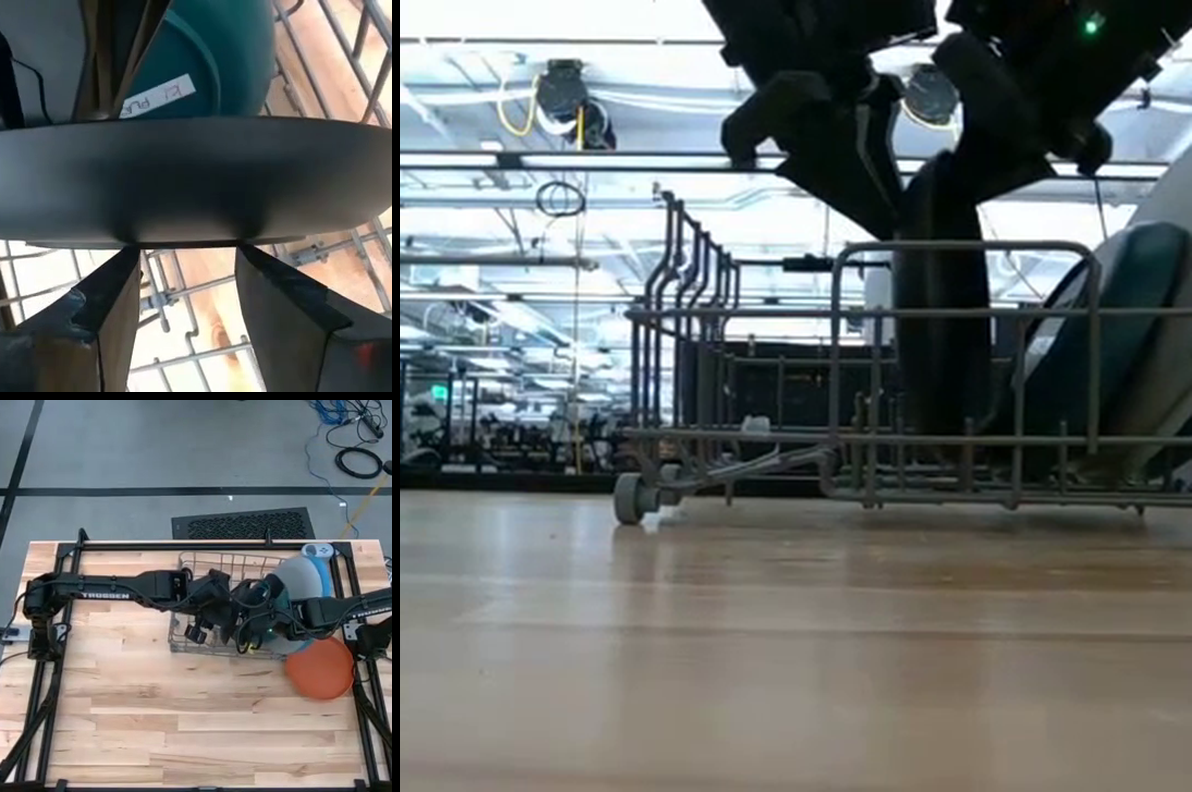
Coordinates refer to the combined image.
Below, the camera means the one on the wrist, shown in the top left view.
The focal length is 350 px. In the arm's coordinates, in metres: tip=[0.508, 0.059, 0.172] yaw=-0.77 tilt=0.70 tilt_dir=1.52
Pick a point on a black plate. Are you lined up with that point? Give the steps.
Black plate: at (158, 180)
Going straight down, the gripper lands at: (290, 257)
Gap right in the image ≈ 0.009 m (measured in the arm's xy plane; from this camera angle, the point appears left of the landing spot)
Gap up in the image ≈ 0.018 m
Image right, in the arm's axes = (cos(yaw), sin(yaw)) = (cos(-0.77), sin(-0.77)) = (0.718, -0.696)
Image up, in the arm's axes = (-sin(yaw), cos(yaw)) = (0.696, 0.718)
Move = gap right × image right + gap up × image up = 0.009 × (0.718, -0.696) + 0.018 × (0.696, 0.718) = (0.019, 0.007) m
Target = tip + move = (0.508, 0.059) + (0.019, 0.007) = (0.527, 0.066) m
Distance to move = √(0.019² + 0.007²) = 0.02025 m
Lined up (within 0.02 m)? 0.02025 ≥ 0.02, so no
